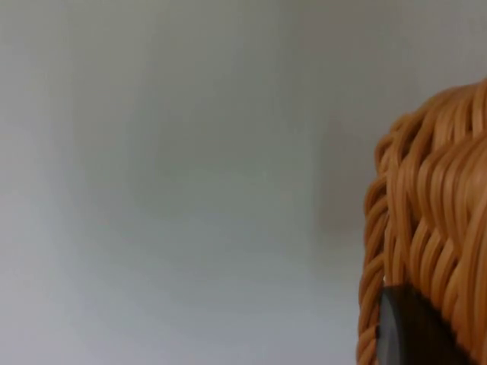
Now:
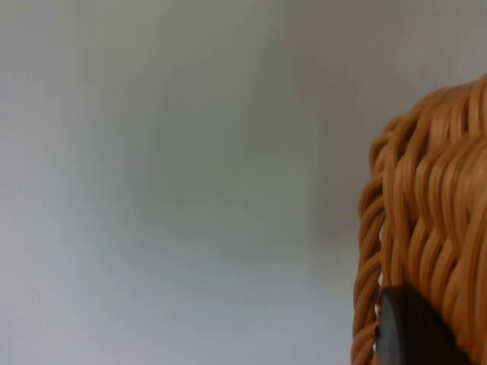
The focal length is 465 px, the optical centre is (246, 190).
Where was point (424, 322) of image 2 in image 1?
on the gripper
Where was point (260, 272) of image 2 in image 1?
[231, 254]
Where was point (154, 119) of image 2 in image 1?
[89, 110]
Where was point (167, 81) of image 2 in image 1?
[96, 69]
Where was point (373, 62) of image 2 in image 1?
[327, 21]
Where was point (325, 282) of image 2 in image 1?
[304, 257]
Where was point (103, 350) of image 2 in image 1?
[72, 349]
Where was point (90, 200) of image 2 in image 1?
[33, 201]
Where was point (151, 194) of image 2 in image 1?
[99, 188]
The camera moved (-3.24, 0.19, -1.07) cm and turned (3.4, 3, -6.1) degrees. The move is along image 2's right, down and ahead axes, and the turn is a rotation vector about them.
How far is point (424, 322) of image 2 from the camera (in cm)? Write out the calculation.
In image 1: it moves with the camera, so can't triangulate
Depth ≈ 11.9 cm
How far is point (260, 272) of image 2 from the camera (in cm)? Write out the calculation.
In image 1: (231, 254)
Lens distortion: small
Without the rotation = (231, 254) rotated by (-3.4, -3, 6.1) degrees = (198, 279)
Shift in x = 198 − 260 = -62 px
Pixels from centre = 198 − 246 = -48 px
Depth = (focal length × move right − pixels from centre × move ahead) ÷ shift = (465 × (-3.24) − (-48) × (-1.07)) ÷ (-62) = (-1506.6 − 51.36) ÷ (-62) = -1557.96 ÷ (-62) = 25.1 cm
